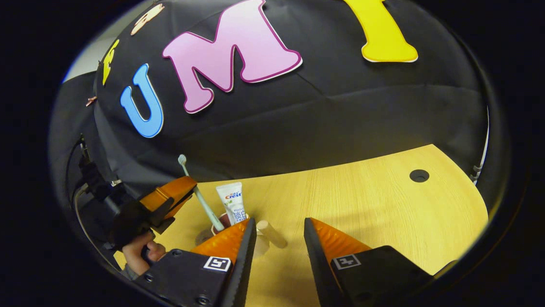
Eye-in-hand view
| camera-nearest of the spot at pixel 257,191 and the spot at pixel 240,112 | The spot at pixel 240,112. |
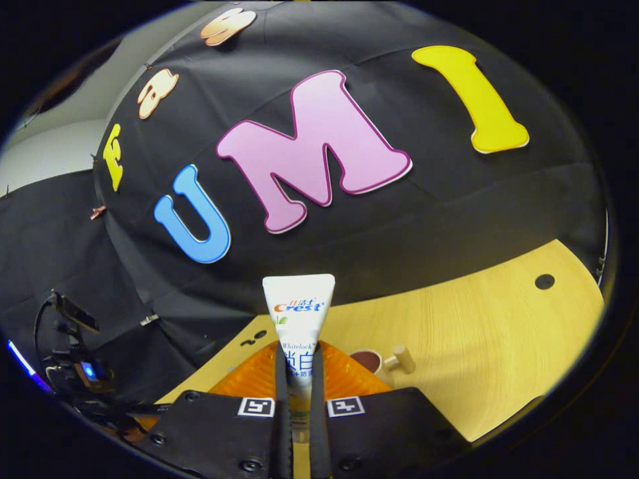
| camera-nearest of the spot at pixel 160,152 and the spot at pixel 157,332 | The spot at pixel 160,152. |
